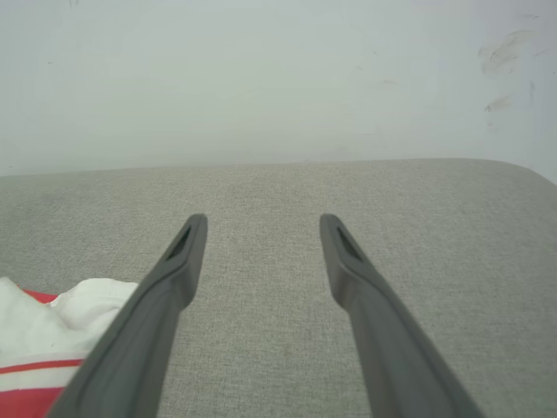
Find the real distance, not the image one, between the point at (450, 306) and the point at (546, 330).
~6.7 cm
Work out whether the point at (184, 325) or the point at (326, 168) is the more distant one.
the point at (326, 168)
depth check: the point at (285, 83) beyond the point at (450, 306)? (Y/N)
Y.
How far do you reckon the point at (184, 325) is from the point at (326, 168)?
It's about 29.0 cm.
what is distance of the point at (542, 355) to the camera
The depth is 19.8 cm.
